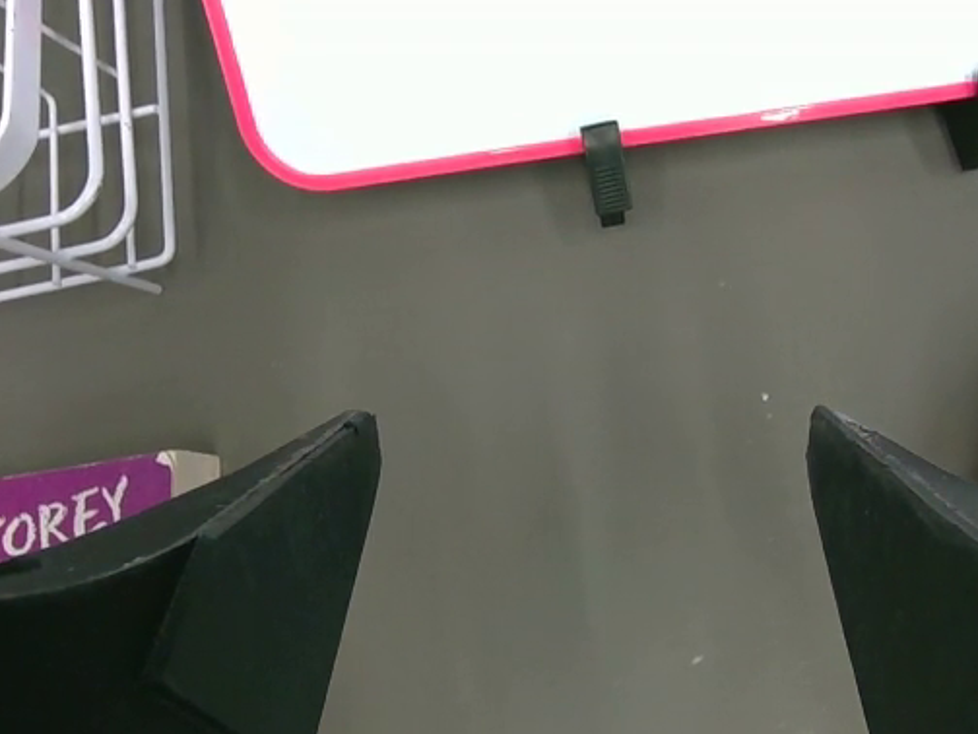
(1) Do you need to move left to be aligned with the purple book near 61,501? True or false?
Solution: true
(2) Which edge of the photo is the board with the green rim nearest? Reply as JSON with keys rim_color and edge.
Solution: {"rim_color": "pinkish red, not green", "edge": "top"}
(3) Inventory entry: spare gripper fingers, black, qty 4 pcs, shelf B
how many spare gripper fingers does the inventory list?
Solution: 4 pcs
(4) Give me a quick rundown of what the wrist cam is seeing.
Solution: The camera looks down at a dark grey surface between two black gripper fingers. A white board with a pinkish-red rim and a black clip runs along the top, with a white wire rack at the upper left. At the lower left, a purple item with white lettering is partly hidden behind a finger.
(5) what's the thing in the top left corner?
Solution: A white wire rack or basket
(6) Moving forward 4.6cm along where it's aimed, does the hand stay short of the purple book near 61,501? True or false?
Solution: false
